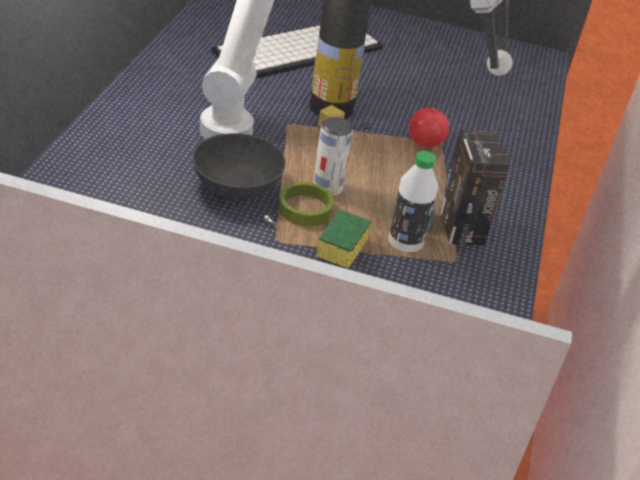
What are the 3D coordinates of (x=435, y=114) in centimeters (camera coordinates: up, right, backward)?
(23.4, 21.5, -169.7)

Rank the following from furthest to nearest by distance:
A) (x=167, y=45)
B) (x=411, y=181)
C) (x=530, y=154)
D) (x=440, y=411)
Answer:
(x=167, y=45)
(x=530, y=154)
(x=411, y=181)
(x=440, y=411)

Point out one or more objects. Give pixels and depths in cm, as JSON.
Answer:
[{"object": "bottle", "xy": [414, 205], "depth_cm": 142.9}]

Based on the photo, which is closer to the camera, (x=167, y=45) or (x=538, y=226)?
(x=538, y=226)

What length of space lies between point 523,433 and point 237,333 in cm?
38.8

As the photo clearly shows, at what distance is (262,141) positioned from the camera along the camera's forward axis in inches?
62.69

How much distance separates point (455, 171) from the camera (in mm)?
1498

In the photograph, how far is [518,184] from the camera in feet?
5.51

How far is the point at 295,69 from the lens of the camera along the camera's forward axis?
6.243 feet

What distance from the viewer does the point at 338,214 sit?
1479 mm

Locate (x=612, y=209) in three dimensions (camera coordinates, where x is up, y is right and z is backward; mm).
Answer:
(67, 639, -1990)

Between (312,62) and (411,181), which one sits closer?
(411,181)

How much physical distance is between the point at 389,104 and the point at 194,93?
391mm

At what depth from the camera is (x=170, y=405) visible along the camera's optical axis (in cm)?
132.3

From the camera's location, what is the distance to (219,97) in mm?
1602

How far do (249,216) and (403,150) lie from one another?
365 millimetres

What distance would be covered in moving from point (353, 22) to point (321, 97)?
6.67 inches

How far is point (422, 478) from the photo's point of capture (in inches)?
49.86
